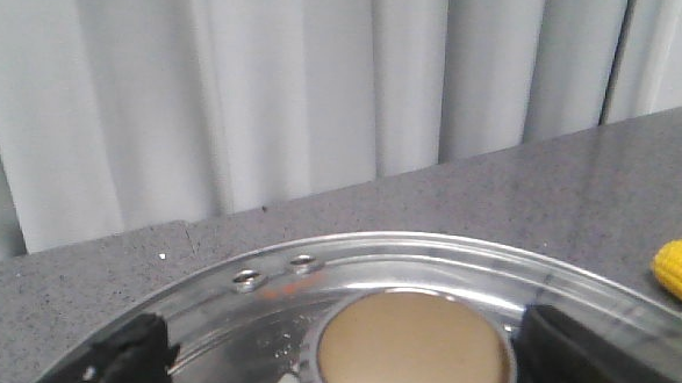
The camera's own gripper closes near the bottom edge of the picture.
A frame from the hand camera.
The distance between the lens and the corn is 0.402 meters.
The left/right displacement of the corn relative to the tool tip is 0.241 meters right.
